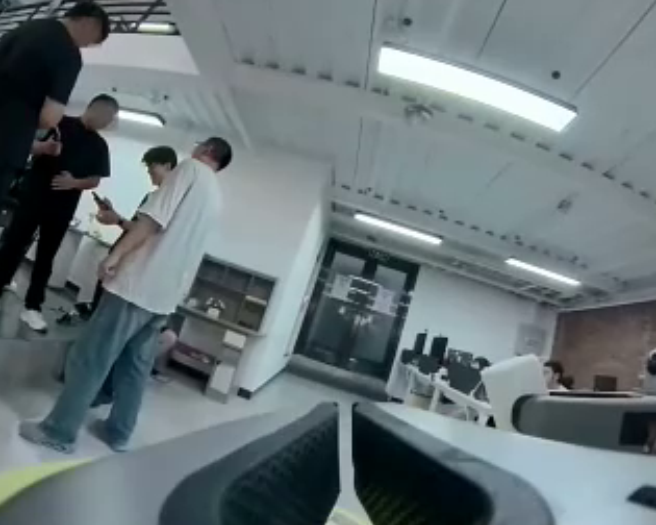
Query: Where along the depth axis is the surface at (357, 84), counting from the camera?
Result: 240.4 centimetres
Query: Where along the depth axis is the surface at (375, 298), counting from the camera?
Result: 468.8 centimetres
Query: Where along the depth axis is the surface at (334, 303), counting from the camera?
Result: 469.5 centimetres
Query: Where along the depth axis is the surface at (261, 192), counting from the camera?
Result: 361.1 centimetres
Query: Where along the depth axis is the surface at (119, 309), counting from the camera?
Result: 134.0 centimetres
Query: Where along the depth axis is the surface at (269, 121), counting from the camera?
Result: 334.9 centimetres
